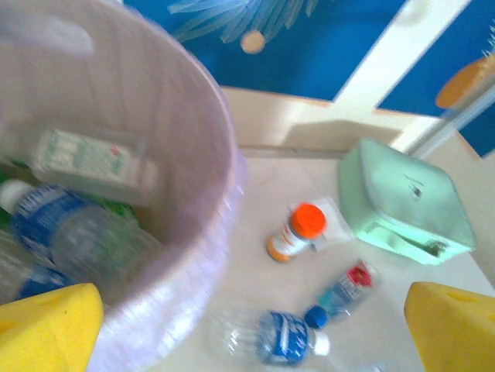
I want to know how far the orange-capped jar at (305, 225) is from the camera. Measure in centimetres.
43.3 cm.

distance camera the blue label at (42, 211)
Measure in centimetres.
24.8 cm.

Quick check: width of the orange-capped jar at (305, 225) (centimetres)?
4.7 cm.

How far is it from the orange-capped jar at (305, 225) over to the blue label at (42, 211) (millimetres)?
314 mm.

